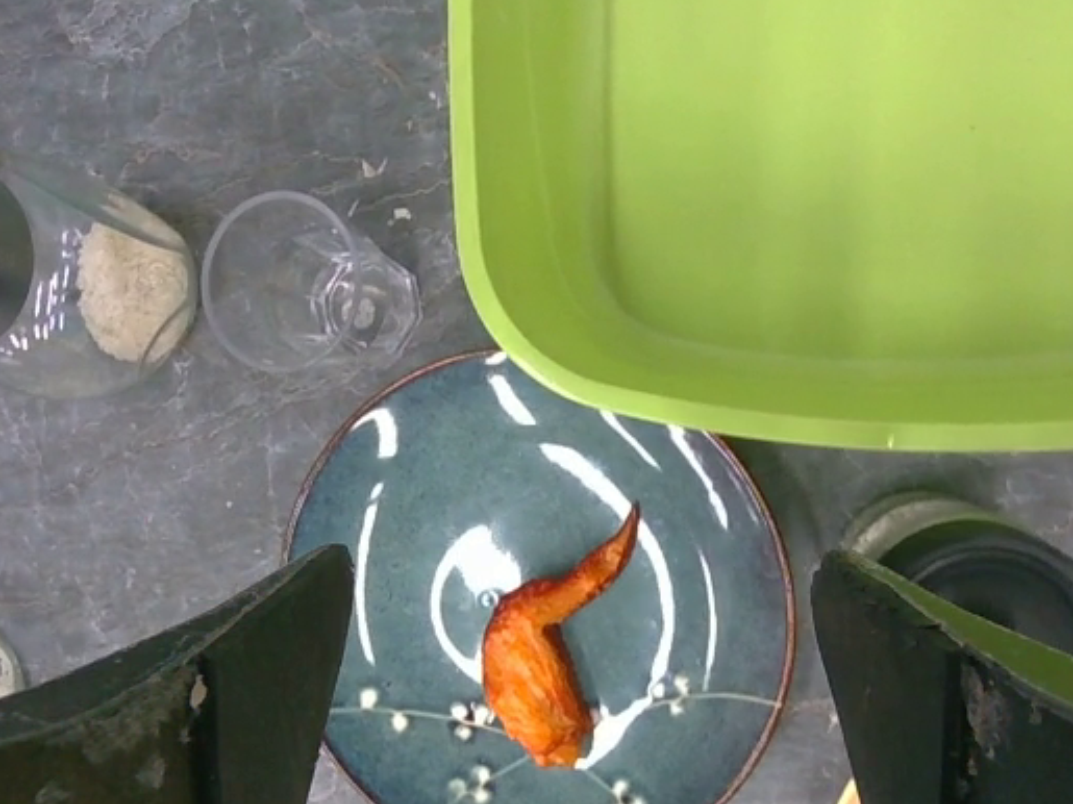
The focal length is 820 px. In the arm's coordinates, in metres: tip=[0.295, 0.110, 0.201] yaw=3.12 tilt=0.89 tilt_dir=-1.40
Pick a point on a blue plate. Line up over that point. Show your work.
Blue plate: at (471, 482)
Going straight down, the gripper lands at: (684, 505)
Gap right in the picture ≈ -0.088 m
Gap up in the picture ≈ 0.009 m
Picture right, in the arm's axes = (cos(yaw), sin(yaw)) = (cos(3.12), sin(3.12)) = (-1.000, 0.022)
Picture up, in the arm's axes = (-sin(yaw), cos(yaw)) = (-0.022, -1.000)
Move = gap right × picture right + gap up × picture up = -0.088 × (-1.000, 0.022) + 0.009 × (-0.022, -1.000) = (0.088, -0.011) m
New position = tip + move = (0.295, 0.110) + (0.088, -0.011) = (0.383, 0.099) m
Distance to move = √(0.088² + (-0.011)²) = 0.089 m
Lined up already (within 0.02 m)? 0.089 ≥ 0.02, so no
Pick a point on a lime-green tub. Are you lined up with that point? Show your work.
Lime-green tub: at (907, 207)
Going straight down, the gripper lands at: (684, 505)
Gap right in the picture ≈ 0.085 m
Gap up in the picture ≈ 0.113 m
Picture right, in the arm's axes = (cos(yaw), sin(yaw)) = (cos(3.12), sin(3.12)) = (-1.000, 0.022)
Picture up, in the arm's axes = (-sin(yaw), cos(yaw)) = (-0.022, -1.000)
Move = gap right × picture right + gap up × picture up = 0.085 × (-1.000, 0.022) + 0.113 × (-0.022, -1.000) = (-0.087, -0.111) m
New position = tip + move = (0.295, 0.110) + (-0.087, -0.111) = (0.208, -0.001) m
Distance to move = √((-0.087)² + (-0.111)²) = 0.141 m
Lined up (within 0.02 m)? 0.141 ≥ 0.02, so no
